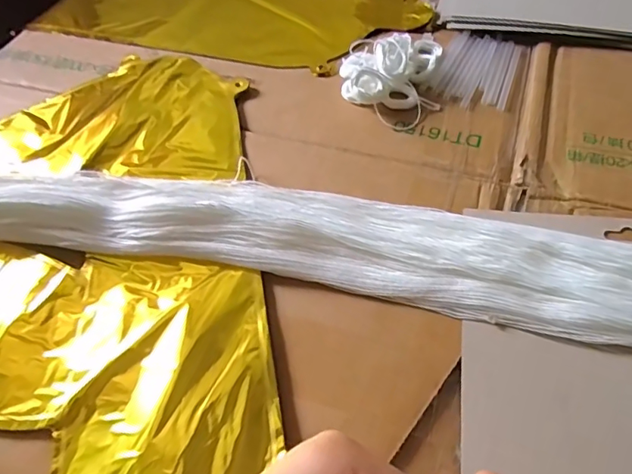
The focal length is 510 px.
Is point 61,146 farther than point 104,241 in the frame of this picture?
Yes

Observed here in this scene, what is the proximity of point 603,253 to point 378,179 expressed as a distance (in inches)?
5.69

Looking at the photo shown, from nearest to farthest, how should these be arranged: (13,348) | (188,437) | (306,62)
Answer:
(188,437) → (13,348) → (306,62)

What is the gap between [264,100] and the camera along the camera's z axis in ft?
1.320

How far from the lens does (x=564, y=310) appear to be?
0.256 meters

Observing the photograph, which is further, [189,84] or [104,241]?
[189,84]

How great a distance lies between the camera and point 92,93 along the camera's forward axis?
0.420m

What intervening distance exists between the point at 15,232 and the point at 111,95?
0.139 metres

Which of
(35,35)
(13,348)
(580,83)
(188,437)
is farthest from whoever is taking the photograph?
(35,35)

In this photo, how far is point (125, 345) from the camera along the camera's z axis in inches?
11.29

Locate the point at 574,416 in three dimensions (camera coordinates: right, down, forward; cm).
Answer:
(12.6, 8.7, 24.0)

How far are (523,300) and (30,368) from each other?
262mm

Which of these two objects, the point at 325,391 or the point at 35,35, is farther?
the point at 35,35

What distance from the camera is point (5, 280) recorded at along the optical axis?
0.320 meters

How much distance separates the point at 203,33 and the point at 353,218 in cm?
27.6

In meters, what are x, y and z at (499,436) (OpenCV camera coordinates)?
(0.088, 0.095, 0.239)

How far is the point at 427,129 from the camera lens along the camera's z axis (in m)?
0.362

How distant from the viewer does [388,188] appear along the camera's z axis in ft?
1.096

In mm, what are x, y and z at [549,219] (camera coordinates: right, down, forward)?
(145, -11, 303)

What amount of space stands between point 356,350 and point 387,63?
219 mm

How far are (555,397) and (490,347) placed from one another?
38mm

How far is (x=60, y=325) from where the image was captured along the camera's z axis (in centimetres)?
29.5

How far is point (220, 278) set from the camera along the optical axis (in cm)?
30.0
